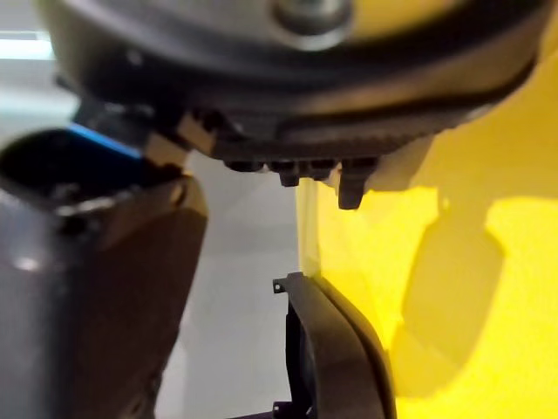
Input: From where the camera sits, does pixel (438, 46) lie nearer than pixel (498, 119)? Reply YES or NO.
Output: YES.
Input: For this image, determine the depth of pixel (139, 32).
Output: 0.041 m.
Input: So how far away from us is pixel (179, 294) in this picture?
Output: 0.073 m.
Input: Work out how far pixel (542, 360) is from pixel (438, 46).
Output: 0.111 m.
Input: does the camera sit more than 0.2 m from pixel (542, 360)
Reply YES or NO.
Output: NO.
Input: Am I right that pixel (297, 137) is closer to the camera than pixel (460, 146), or not? Reply YES or NO.
Output: YES.
